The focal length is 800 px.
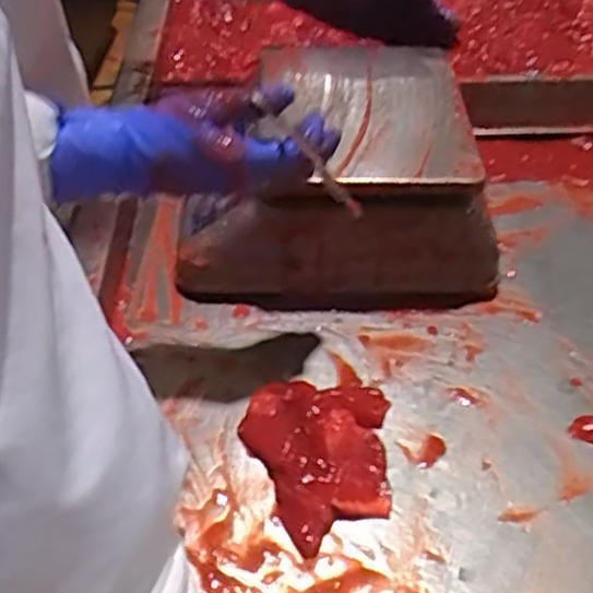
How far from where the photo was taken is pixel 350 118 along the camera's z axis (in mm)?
690

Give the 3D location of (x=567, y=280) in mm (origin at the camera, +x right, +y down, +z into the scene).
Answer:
(254, -15, 748)

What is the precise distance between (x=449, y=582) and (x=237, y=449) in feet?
0.584

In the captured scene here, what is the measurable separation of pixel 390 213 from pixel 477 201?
0.071 m

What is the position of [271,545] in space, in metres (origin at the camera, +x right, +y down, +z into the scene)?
(-0.017, 0.169, 0.546)

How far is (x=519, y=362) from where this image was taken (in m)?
0.674

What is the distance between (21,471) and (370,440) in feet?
1.236

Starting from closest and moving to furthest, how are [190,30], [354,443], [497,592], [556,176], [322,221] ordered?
1. [497,592]
2. [354,443]
3. [322,221]
4. [556,176]
5. [190,30]

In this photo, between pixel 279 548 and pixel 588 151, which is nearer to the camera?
pixel 279 548

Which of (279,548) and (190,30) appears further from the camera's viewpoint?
(190,30)

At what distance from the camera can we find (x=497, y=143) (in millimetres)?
897

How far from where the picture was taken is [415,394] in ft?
2.120

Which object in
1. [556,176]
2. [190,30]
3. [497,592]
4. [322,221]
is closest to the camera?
[497,592]

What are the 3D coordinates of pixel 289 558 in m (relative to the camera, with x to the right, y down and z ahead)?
(-0.004, 0.175, 0.538)

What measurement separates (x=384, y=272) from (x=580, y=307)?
0.186 m

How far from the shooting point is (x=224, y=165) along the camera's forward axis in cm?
51.7

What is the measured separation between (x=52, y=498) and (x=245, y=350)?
42.4 cm

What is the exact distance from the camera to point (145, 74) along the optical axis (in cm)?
92.2

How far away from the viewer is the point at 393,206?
2.137 feet

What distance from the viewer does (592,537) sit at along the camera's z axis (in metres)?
0.556

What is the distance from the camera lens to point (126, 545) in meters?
0.285

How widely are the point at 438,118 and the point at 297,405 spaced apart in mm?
282

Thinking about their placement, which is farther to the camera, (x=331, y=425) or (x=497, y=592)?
(x=331, y=425)
